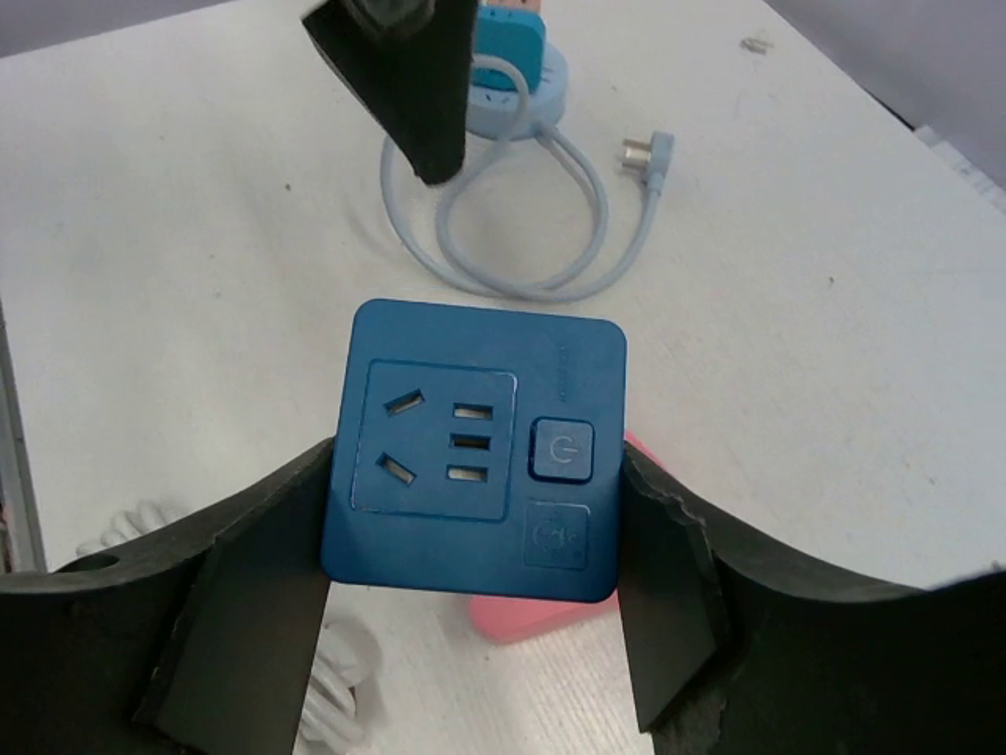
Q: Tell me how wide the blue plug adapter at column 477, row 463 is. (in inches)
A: roughly 2.2in
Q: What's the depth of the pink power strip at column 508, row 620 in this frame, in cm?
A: I'd say 30.1cm.
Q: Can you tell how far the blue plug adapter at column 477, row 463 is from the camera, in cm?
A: The depth is 12.2cm.
